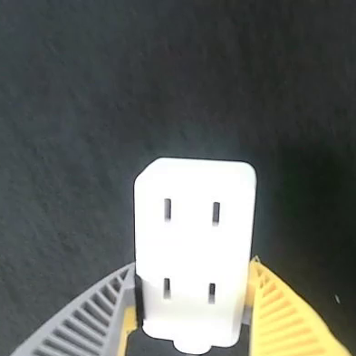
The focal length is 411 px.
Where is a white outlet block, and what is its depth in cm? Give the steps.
Location: (194, 257)
Opposite edges: (134, 293), (245, 299)
Size in pixels = √((245 - 134)² + (299 - 293)²) = 111 px
Physical size ≈ 3.2 cm
Distance = focal length × physical size / size in pixels = 411 × 3.2 / 111 = 11.8 cm
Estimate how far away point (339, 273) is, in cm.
15.5
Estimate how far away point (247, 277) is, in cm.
11.5
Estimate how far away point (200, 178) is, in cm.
10.7
